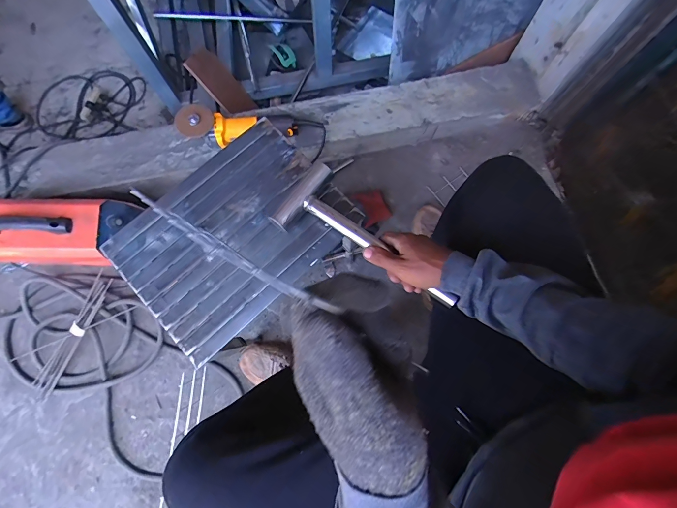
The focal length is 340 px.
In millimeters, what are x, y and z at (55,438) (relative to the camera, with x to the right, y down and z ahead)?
(-707, 461, 846)

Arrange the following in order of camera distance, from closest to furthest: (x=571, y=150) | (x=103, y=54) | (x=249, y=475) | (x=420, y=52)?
(x=249, y=475) < (x=571, y=150) < (x=420, y=52) < (x=103, y=54)

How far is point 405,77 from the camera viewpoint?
1.026 metres

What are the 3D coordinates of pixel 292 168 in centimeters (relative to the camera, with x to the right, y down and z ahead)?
(-7.7, -14.5, 57.3)

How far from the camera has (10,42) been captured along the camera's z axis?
1.445 meters

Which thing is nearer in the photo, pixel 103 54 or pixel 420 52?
pixel 420 52

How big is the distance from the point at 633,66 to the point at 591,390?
0.774m

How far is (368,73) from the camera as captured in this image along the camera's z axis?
1251 mm

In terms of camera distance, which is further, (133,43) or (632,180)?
(133,43)

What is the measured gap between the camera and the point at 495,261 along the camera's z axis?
1.329ft

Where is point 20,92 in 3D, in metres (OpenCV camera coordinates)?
(-1.292, -0.656, 1.375)

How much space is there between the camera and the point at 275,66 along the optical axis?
1269 mm

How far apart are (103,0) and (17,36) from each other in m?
1.090

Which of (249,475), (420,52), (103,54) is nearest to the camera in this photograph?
(249,475)

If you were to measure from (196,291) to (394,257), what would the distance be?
1.029 feet

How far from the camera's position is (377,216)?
928 millimetres

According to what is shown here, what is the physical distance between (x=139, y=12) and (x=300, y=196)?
99.2cm

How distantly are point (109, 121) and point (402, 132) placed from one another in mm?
1188

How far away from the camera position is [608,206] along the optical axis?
0.812m

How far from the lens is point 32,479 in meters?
0.832

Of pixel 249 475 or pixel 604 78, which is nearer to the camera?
pixel 249 475

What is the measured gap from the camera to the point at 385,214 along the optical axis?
3.025 feet

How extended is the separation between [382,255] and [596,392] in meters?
0.275
